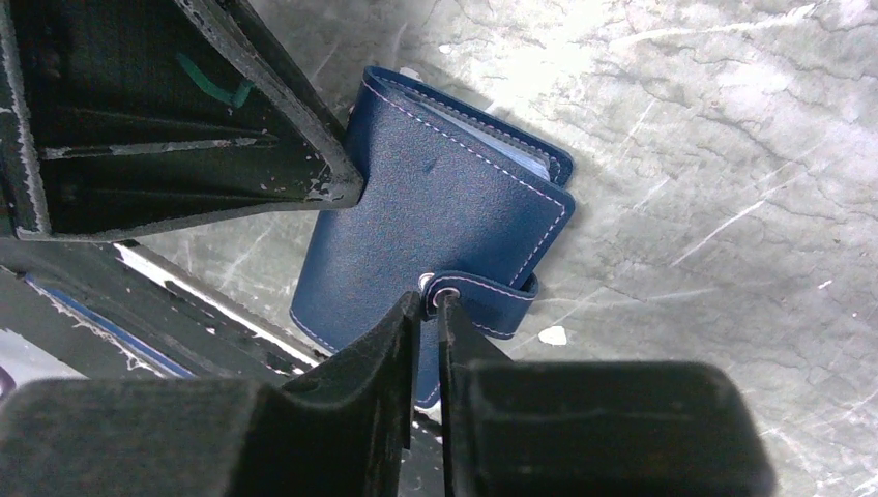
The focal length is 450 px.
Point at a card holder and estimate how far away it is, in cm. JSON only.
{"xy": [456, 222], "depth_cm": 14.4}
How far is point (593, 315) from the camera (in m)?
0.162
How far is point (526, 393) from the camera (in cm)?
3.3
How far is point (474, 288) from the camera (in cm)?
14.8
